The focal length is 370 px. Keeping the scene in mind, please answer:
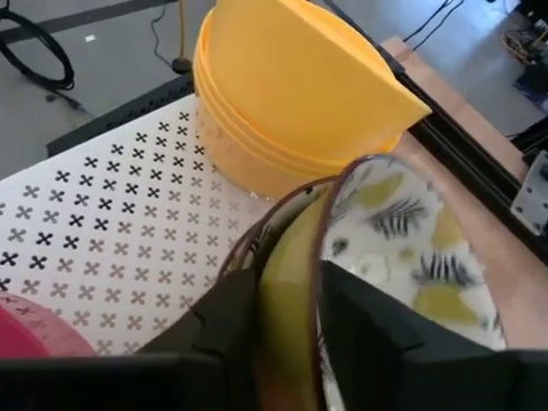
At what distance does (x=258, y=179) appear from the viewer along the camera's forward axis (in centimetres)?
20.1

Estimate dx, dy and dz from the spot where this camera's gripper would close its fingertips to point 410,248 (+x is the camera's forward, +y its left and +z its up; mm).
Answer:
(52, -56, 2)

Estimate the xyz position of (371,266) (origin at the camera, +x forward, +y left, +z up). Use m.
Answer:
(0.157, -0.040, -0.026)

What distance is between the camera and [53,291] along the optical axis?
15.1cm

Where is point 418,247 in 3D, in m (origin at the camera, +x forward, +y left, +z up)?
(0.161, -0.061, -0.018)

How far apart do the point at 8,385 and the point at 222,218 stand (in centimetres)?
16.8

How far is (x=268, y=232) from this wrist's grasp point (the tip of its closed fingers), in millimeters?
13

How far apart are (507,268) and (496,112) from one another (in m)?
2.484

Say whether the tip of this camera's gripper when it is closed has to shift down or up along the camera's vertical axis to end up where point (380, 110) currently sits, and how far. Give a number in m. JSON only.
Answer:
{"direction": "up", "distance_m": 0.061}

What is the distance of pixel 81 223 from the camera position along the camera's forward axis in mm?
169

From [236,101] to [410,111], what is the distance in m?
0.077

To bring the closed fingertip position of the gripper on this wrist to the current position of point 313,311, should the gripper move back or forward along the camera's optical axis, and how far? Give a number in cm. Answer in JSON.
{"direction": "back", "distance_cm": 2.7}

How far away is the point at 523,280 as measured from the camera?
48.7cm

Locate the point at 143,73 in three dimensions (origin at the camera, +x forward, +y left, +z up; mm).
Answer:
(1425, 517, 520)

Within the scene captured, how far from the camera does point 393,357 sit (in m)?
0.062

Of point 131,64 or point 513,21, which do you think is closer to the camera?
point 131,64

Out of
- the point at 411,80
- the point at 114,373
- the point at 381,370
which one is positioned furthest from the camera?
the point at 411,80

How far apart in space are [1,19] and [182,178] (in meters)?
1.465

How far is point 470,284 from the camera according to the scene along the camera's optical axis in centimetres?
15.8

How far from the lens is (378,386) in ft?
0.221

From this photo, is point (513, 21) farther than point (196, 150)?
Yes

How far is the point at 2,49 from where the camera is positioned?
117.1 centimetres

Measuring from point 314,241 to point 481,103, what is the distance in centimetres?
287.9

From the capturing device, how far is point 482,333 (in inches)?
5.95

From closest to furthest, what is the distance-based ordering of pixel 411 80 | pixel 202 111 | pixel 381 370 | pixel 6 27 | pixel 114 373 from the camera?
pixel 114 373 < pixel 381 370 < pixel 202 111 < pixel 411 80 < pixel 6 27

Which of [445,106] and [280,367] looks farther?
[445,106]

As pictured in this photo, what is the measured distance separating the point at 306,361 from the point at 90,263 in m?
0.122
